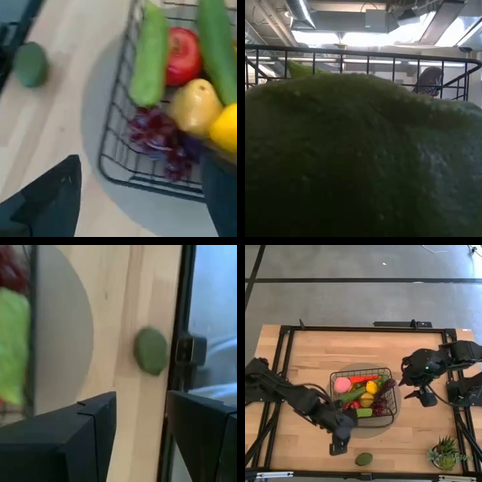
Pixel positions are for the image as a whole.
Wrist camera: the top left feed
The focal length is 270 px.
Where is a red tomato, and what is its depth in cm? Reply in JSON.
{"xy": [183, 55], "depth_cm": 36.0}
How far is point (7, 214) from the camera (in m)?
0.06
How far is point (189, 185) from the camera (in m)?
0.38
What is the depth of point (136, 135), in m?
0.34
